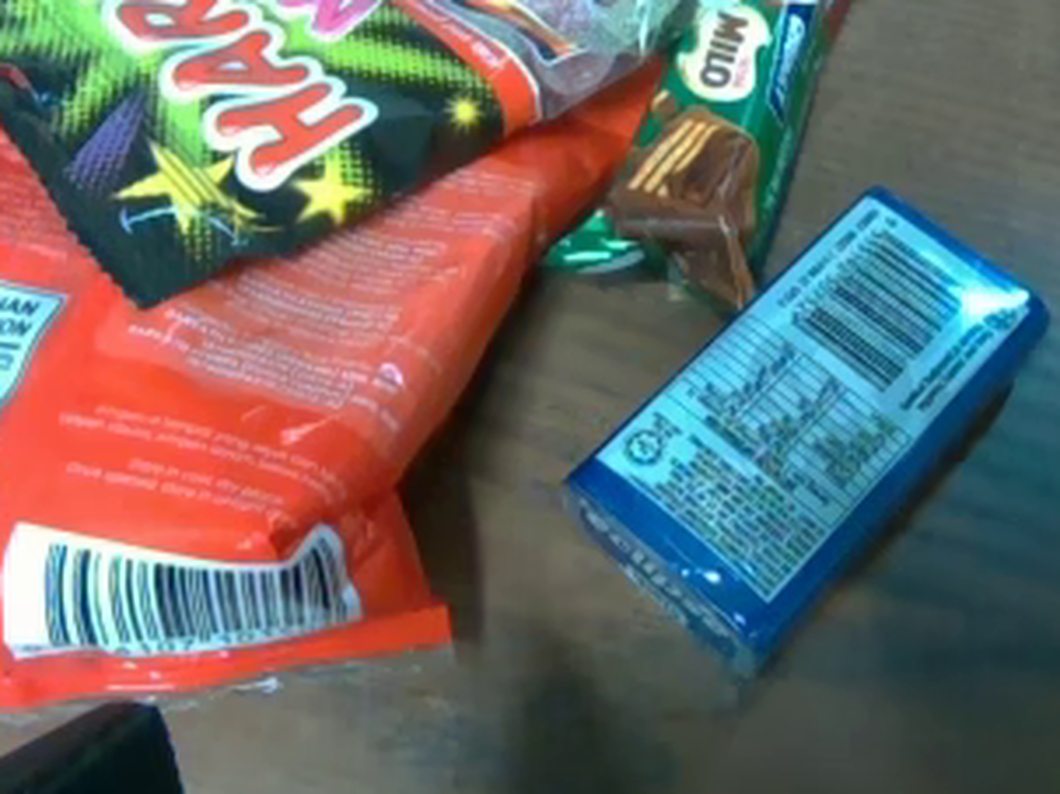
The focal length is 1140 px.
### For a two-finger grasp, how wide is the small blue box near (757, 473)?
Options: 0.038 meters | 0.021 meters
0.038 meters

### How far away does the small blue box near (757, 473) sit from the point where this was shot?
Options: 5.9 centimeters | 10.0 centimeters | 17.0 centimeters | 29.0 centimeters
17.0 centimeters

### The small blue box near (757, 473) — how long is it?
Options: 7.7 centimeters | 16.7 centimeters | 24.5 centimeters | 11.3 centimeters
7.7 centimeters

